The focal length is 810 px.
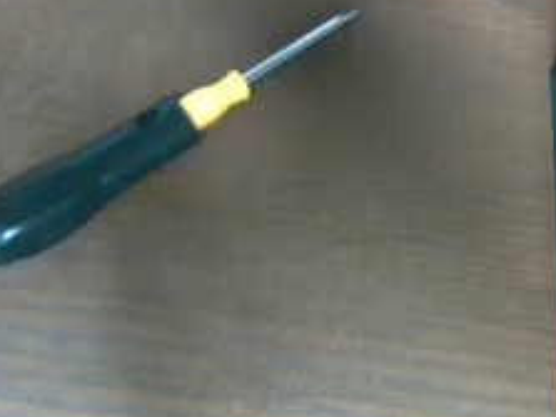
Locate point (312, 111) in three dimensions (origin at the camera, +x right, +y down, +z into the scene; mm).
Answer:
(14, -34, 294)

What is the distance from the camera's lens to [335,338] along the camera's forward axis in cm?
27.5

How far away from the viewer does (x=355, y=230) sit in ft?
0.935

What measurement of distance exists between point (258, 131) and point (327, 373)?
87 millimetres

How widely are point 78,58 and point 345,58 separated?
0.297 feet

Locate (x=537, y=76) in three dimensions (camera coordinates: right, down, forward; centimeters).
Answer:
(10.0, -5.2, 30.5)

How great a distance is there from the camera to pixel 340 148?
0.957ft

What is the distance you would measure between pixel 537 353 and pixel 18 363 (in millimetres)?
172

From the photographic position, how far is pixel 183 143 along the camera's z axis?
0.277 meters

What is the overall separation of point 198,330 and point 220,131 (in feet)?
0.226

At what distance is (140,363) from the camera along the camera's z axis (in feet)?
0.883

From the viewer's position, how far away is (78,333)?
0.270 meters

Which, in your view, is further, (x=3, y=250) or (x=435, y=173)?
(x=435, y=173)

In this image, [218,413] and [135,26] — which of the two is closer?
[218,413]

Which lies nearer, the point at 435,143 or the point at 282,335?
the point at 282,335

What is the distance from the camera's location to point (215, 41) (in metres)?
0.297

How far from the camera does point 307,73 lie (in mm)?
297

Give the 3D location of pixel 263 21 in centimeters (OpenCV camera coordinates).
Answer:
(-0.4, -6.6, 30.1)

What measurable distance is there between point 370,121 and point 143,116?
78mm

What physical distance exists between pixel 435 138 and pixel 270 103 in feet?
0.198

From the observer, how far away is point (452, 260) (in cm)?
28.5
